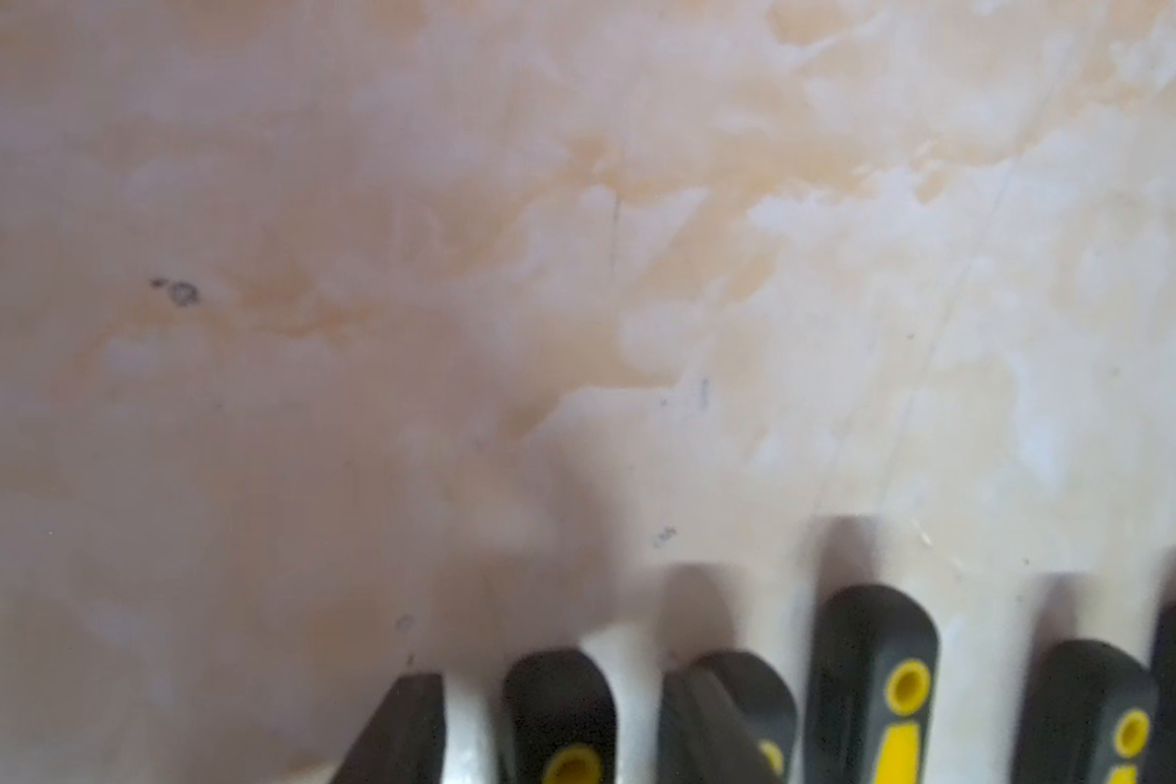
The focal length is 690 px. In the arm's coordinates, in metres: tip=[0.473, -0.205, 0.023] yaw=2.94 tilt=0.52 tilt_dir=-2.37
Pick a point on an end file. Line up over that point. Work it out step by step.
End file: at (562, 777)
Spot straight below the gripper: (549, 709)
Offset right in the image ≈ 0.001 m
Offset up in the image ≈ -0.008 m
Image right, in the arm's axes = (cos(yaw), sin(yaw)) = (cos(2.94), sin(2.94)) = (-0.980, 0.200)
Image up, in the arm's axes = (-sin(yaw), cos(yaw)) = (-0.200, -0.980)
Move = offset right × image right + offset up × image up = 0.001 × (-0.980, 0.200) + (-0.008) × (-0.200, -0.980) = (0.001, 0.008) m
New position = tip + move = (0.473, -0.205) + (0.001, 0.008) = (0.474, -0.197) m
Length of the move = √(0.001² + 0.008²) = 0.008 m
Lined up already (within 0.02 m)? 0.008 < 0.02, so yes
